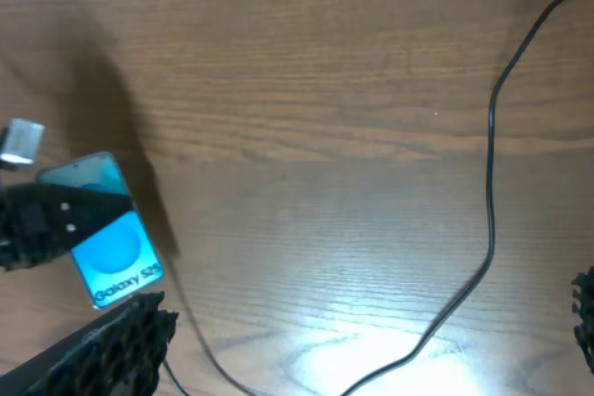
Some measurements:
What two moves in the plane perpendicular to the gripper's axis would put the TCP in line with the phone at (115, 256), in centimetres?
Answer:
Left: 24.4 cm, then down: 18.9 cm.
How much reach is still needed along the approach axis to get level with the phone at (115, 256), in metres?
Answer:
0.268 m.
